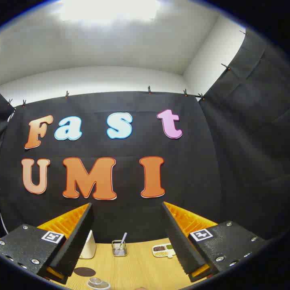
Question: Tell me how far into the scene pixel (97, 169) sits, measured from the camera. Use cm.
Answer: 76.1

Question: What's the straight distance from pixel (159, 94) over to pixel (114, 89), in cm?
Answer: 74.2

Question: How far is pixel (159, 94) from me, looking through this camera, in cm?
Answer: 120.1

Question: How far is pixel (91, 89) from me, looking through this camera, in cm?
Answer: 153.1

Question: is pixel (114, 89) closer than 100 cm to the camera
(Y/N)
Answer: N

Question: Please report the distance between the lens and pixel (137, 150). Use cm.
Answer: 86.8

